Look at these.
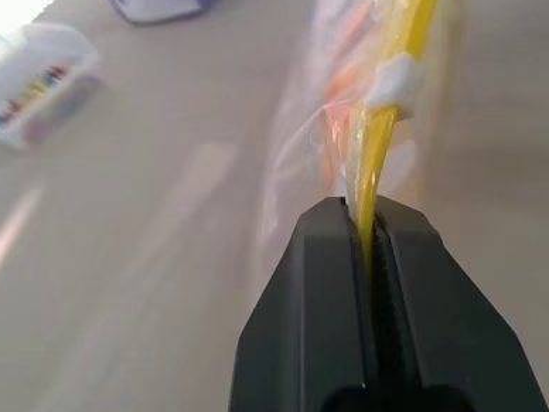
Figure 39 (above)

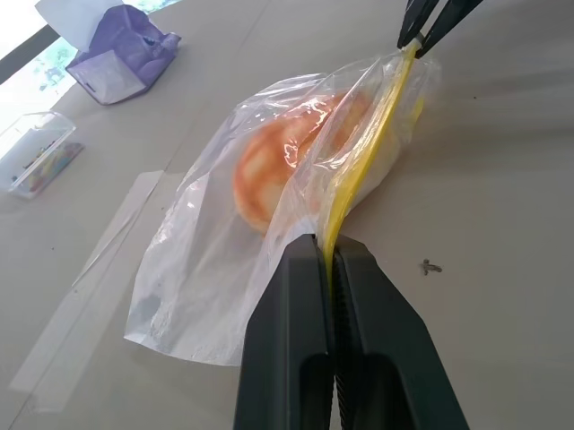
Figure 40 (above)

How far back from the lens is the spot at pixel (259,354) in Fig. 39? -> about 6.5 cm
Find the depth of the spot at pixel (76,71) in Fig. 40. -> about 42.1 cm
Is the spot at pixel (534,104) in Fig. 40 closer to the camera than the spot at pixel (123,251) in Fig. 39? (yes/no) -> yes
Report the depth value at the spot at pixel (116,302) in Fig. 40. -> about 22.3 cm
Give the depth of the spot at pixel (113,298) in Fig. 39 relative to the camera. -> about 28.0 cm
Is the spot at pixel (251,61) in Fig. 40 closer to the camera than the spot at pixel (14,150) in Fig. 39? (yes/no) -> yes
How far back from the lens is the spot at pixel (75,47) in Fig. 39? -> about 44.3 cm
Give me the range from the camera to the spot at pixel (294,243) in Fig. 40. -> about 8.5 cm
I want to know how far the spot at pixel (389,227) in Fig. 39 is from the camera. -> about 7.8 cm
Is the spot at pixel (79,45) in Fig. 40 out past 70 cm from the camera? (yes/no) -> no
